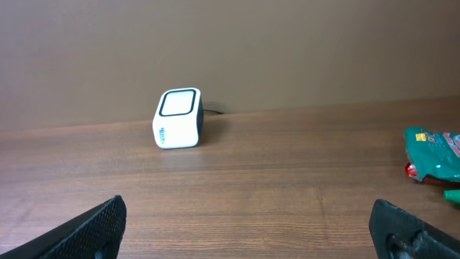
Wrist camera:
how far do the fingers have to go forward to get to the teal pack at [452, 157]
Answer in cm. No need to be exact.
22 cm in the pointing direction.
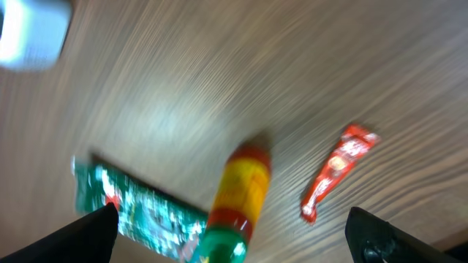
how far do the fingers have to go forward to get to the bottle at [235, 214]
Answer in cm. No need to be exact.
11 cm in the pointing direction.
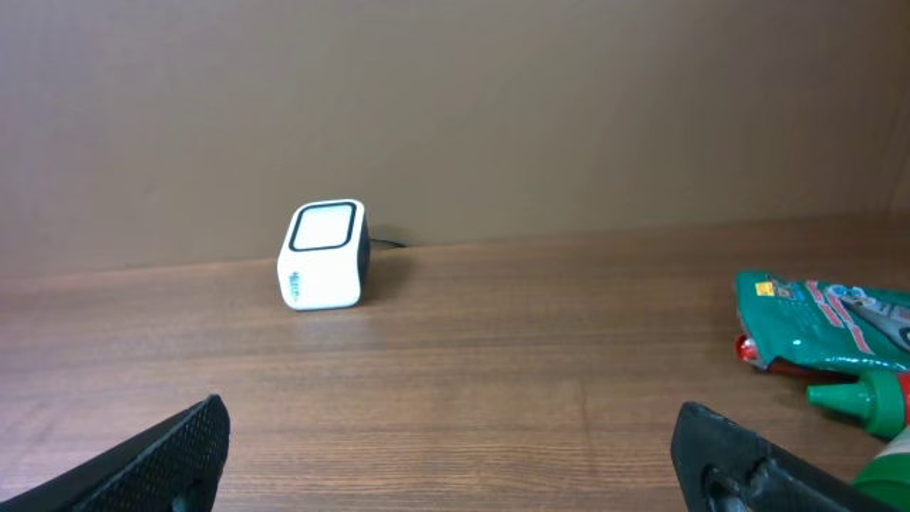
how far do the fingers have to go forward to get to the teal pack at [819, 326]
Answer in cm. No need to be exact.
22 cm in the pointing direction.
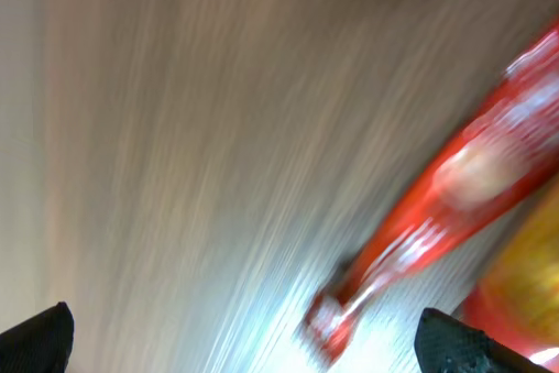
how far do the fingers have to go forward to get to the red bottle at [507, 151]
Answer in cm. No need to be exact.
4 cm in the pointing direction.
